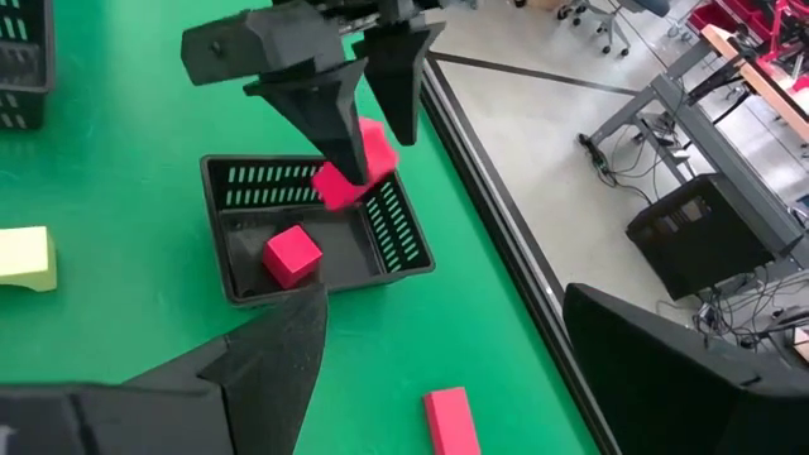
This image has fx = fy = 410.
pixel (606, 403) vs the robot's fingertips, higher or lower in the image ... lower
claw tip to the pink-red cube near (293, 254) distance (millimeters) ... 198
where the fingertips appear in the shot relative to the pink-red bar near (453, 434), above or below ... above
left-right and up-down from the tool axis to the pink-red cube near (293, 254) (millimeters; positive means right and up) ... -90, -60
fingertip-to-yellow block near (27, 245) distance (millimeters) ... 240
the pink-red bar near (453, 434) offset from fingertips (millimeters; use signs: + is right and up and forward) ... 21, -179, 123
